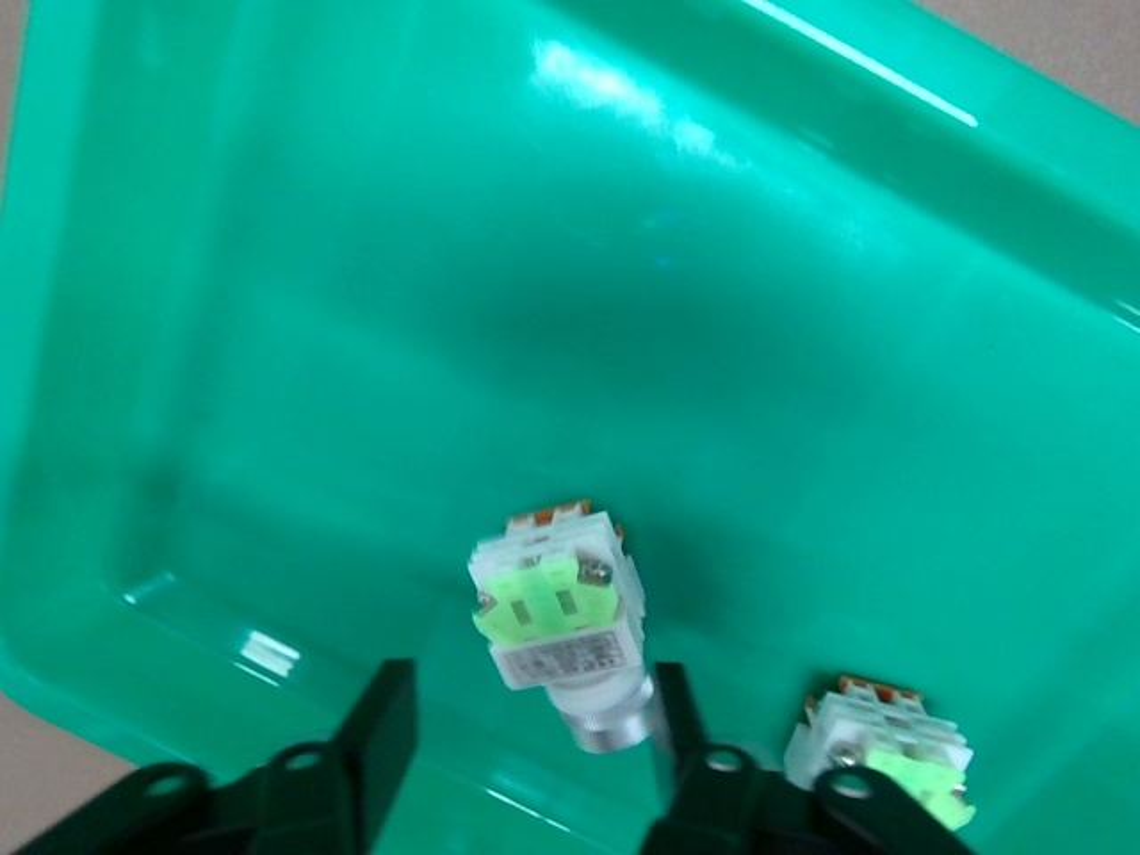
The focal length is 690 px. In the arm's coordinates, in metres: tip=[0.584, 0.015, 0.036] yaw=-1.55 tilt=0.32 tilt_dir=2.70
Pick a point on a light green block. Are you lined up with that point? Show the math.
Light green block: at (554, 627)
Where the gripper would land: (541, 663)
Offset right in the picture ≈ 0.004 m
Offset up in the picture ≈ 0.012 m
Picture right, in the arm's axes = (cos(yaw), sin(yaw)) = (cos(-1.55), sin(-1.55)) = (0.021, -1.000)
Picture up, in the arm's axes = (-sin(yaw), cos(yaw)) = (1.000, 0.021)
Move = offset right × picture right + offset up × picture up = 0.004 × (0.021, -1.000) + 0.012 × (1.000, 0.021) = (0.012, -0.004) m
Goal = tip + move = (0.584, 0.015) + (0.012, -0.004) = (0.596, 0.011) m
Distance to move = √(0.012² + (-0.004)²) = 0.013 m
Lined up (within 0.02 m)? 0.013 < 0.02, so yes
